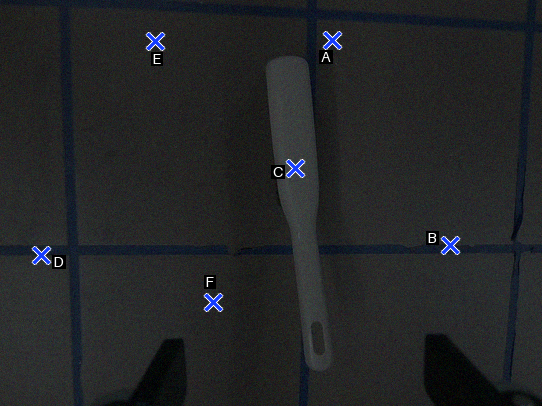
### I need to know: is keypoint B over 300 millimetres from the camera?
Yes

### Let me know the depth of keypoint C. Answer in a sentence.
The camera sees keypoint C at a depth of 353 millimetres.

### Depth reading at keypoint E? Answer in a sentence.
From where the picture was taken, keypoint E is about 377 millimetres away.

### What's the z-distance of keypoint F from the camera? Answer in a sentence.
Keypoint F appears at a camera distance of 412 millimetres.

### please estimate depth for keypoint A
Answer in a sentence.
Keypoint A has a depth from the camera of 393 millimetres.

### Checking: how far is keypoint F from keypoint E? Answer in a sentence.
The distance from keypoint F to keypoint E is 267 millimetres.

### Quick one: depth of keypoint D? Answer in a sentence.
Relative to the camera, keypoint D sits at a depth of 390 millimetres.

